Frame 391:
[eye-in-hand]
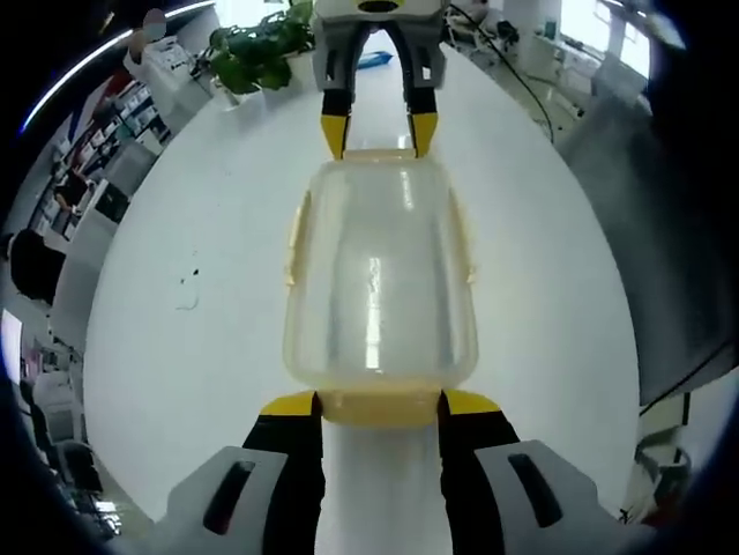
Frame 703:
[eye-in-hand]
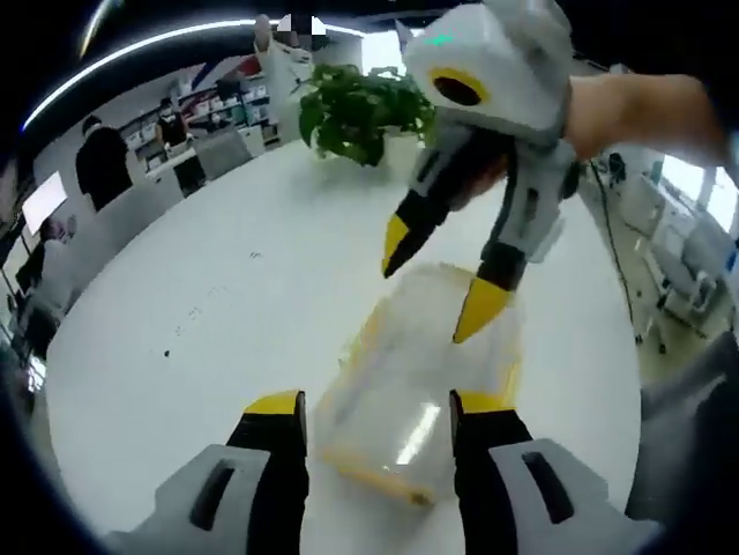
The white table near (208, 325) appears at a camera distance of 262 millimetres.
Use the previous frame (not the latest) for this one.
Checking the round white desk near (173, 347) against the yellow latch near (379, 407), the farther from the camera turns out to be the round white desk.
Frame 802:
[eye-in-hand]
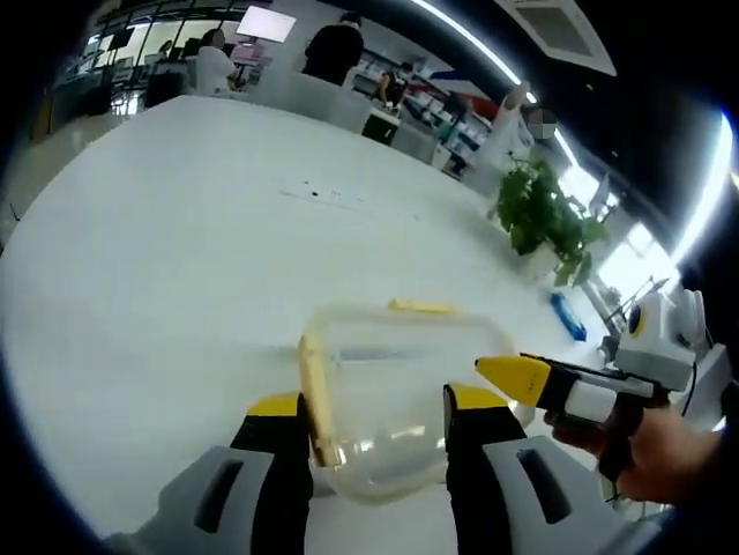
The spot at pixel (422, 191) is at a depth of 644 millimetres.
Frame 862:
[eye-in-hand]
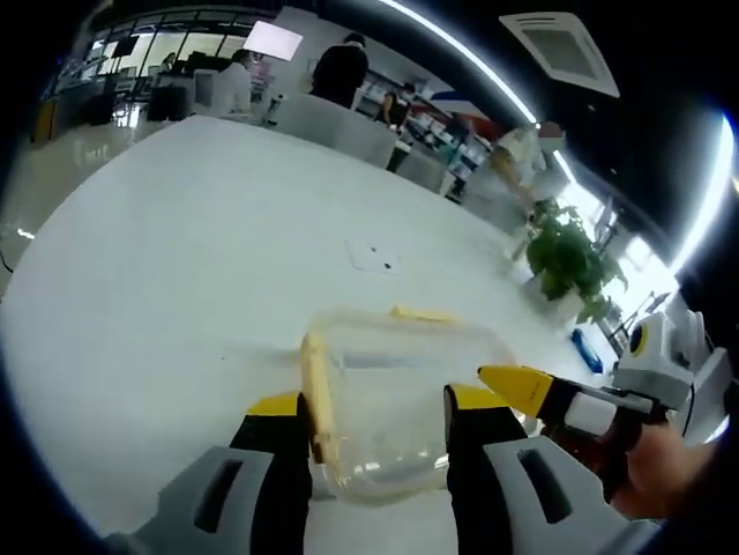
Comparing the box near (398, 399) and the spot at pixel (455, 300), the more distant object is the spot at pixel (455, 300).
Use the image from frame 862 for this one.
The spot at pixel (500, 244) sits 922 millimetres from the camera.
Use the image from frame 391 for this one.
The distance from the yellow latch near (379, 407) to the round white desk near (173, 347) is 320 millimetres.
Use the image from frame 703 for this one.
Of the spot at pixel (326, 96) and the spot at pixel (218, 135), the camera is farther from the spot at pixel (218, 135).
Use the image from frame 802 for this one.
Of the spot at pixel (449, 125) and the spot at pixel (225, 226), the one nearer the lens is the spot at pixel (225, 226).
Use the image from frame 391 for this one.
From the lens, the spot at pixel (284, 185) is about 330 millimetres away.
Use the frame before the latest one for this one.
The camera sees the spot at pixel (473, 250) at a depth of 517 millimetres.
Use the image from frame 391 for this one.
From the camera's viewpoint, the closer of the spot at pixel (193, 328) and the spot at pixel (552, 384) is the spot at pixel (552, 384).
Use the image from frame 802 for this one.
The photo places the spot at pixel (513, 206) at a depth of 592 millimetres.
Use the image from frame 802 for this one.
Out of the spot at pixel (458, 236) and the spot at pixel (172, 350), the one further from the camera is the spot at pixel (458, 236).
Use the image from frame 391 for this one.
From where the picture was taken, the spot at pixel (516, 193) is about 273 millimetres away.
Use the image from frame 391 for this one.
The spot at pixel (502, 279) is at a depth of 230 millimetres.
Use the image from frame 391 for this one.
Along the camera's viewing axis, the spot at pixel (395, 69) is 506 millimetres out.
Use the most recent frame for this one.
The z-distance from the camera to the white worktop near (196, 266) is 182 millimetres.
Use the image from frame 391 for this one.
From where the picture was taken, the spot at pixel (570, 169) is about 284 millimetres away.
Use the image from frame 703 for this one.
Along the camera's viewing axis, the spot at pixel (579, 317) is 243 millimetres out.
